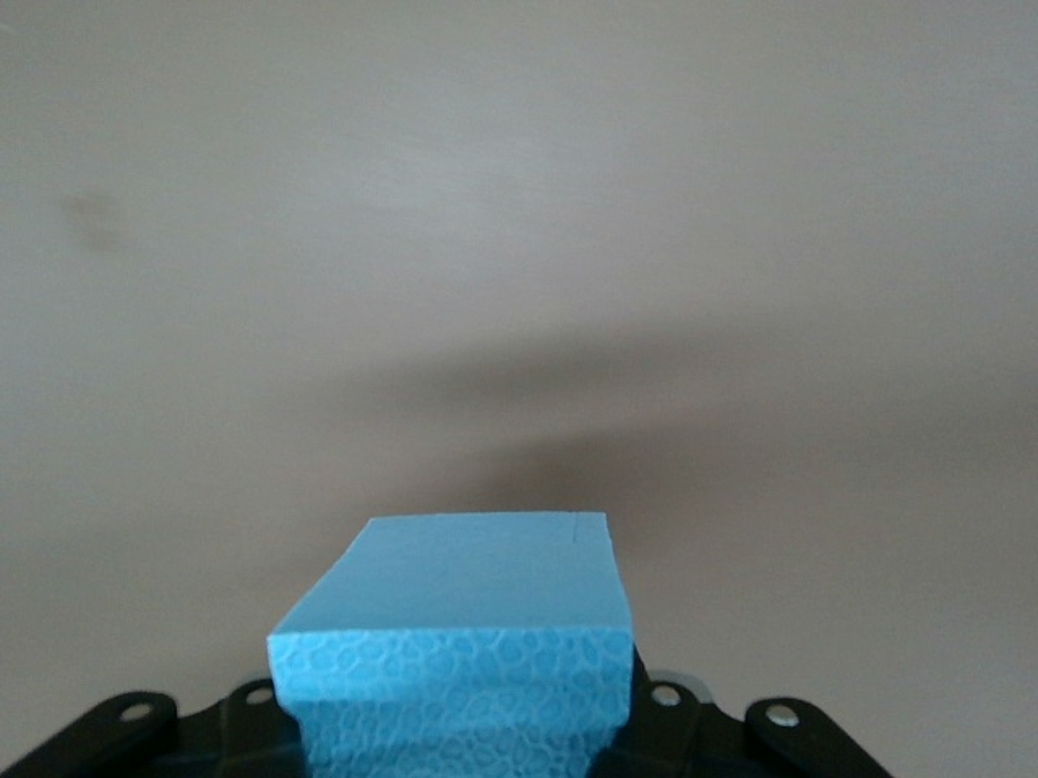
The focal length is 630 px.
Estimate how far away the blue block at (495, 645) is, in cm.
10.8
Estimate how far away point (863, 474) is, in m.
0.343
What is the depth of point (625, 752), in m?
0.093
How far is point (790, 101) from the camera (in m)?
0.298
